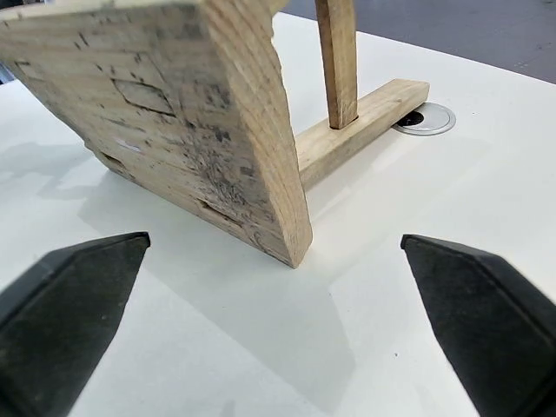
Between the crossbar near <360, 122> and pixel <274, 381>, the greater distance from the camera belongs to the crossbar near <360, 122>.
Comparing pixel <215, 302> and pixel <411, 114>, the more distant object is pixel <411, 114>.
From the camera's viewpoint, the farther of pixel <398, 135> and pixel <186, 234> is pixel <398, 135>.
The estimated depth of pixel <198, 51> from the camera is 78 mm.
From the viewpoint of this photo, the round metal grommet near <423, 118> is 258 mm away.
